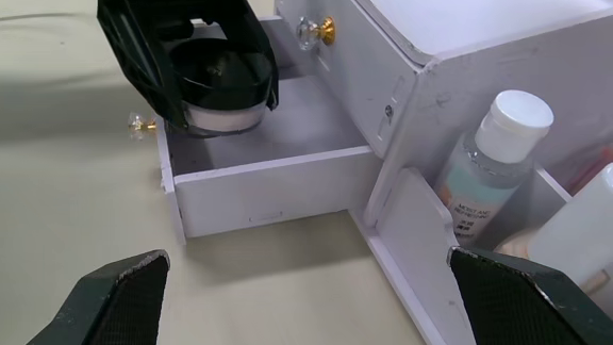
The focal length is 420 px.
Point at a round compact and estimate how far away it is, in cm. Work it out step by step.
Position in the image: (224, 78)
Endpoints: (179, 85), (270, 85)
Span in pixels = 270 - 179 = 91 px
True span ≈ 4.9 cm
Distance = focal length * true span / span in pixels = 420 * 4.9 / 91 = 22.6 cm
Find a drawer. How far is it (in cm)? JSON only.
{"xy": [363, 67], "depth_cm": 20.6}
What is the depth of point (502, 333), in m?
0.080
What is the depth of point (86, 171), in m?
0.266
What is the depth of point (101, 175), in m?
0.265
